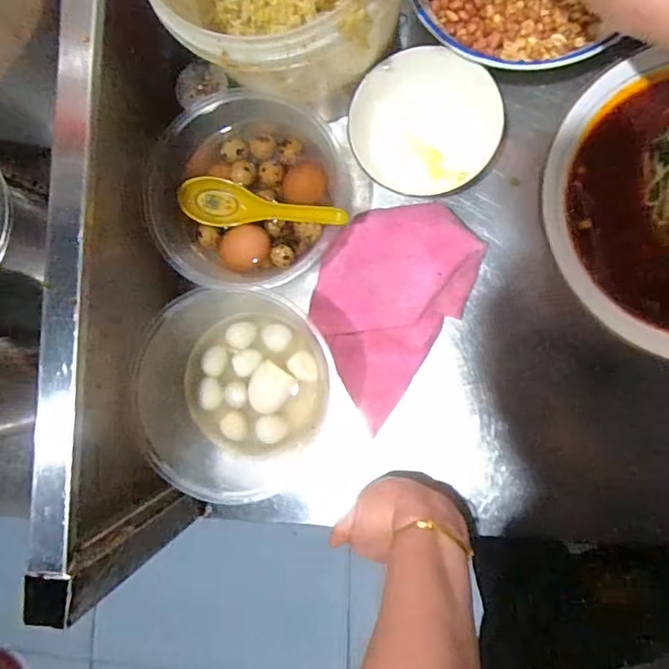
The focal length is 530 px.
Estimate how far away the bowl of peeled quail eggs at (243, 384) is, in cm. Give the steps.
Edge pixels: (231, 288), (231, 505)
Physical span ≈ 19.1 cm
Apparent span = 505 - 288 = 217 px
Depth = focal length × physical span / apparent span = 530 × 19.1 / 217 = 46.6 cm
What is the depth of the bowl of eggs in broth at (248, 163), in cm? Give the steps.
Edge pixels: (143, 199), (368, 199)
Physical span ≈ 19.9 cm
Apparent span = 368 - 143 = 225 px
Depth = focal length × physical span / apparent span = 530 × 19.9 / 225 = 46.9 cm
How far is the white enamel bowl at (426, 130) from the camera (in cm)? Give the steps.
Edge pixels: (346, 123), (505, 123)
Physical span ≈ 14.4 cm
Apparent span = 505 - 346 = 159 px
Depth = focal length × physical span / apparent span = 530 × 14.4 / 159 = 48.0 cm
